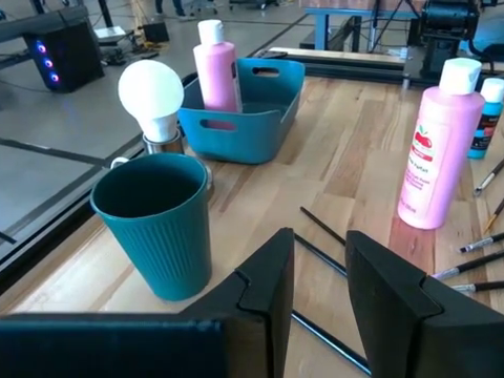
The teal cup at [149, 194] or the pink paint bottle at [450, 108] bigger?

The pink paint bottle

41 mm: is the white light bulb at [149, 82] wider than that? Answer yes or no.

Yes

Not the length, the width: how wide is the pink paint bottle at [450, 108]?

47 mm

